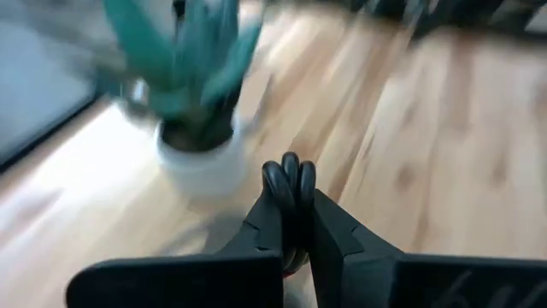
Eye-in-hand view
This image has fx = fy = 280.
### How far apart are the spot at pixel column 349, row 204 and the spot at pixel column 519, row 63 in real space, point to point? (Unit: centimeters) Format: JSON
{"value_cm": 46.7}

### distance from camera to the spot at pixel column 385, row 193? (Unit: centimeters) Format: JSON
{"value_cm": 33.8}

### The spot at pixel column 363, row 95 — depth? (Unit: centimeters) Format: JSON
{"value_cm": 45.6}

